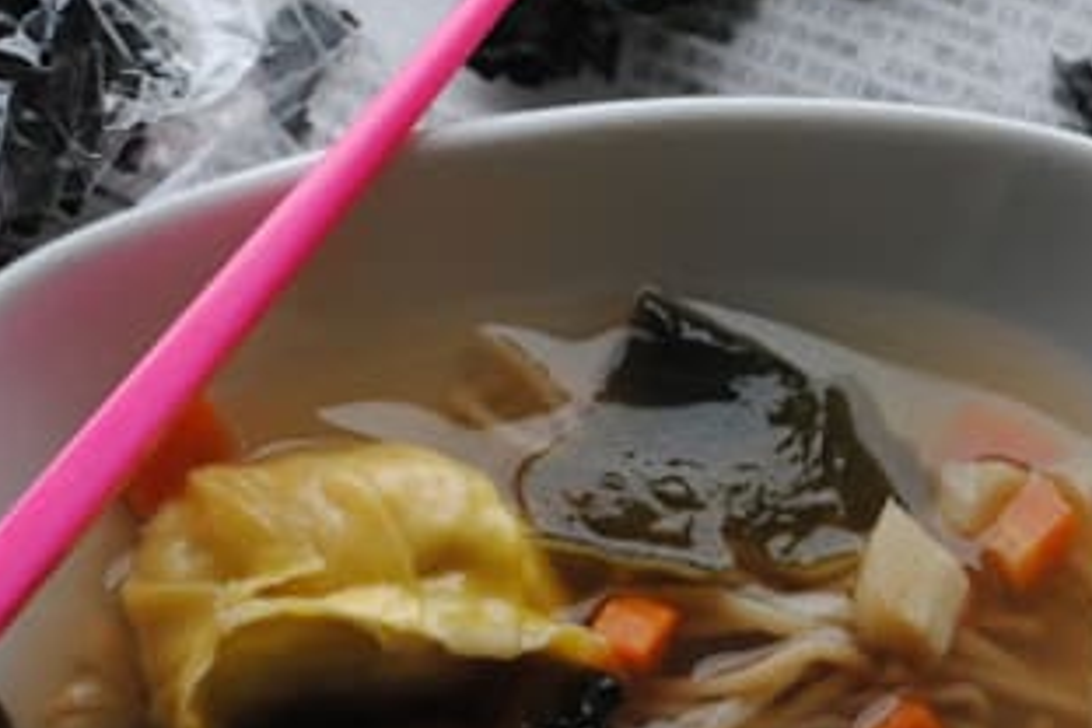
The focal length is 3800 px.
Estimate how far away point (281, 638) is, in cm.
43.0
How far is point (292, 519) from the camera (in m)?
0.44
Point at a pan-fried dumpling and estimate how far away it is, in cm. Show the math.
Pixel: (330, 586)
Opposite edges: (131, 617), (540, 554)
Apparent size = √((540 − 131)² + (617 − 554)²) = 414 px
True size ≈ 4.7 cm
Distance = focal length × true size / apparent size = 3800 × 4.7 / 414 = 43.1 cm
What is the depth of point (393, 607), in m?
0.43
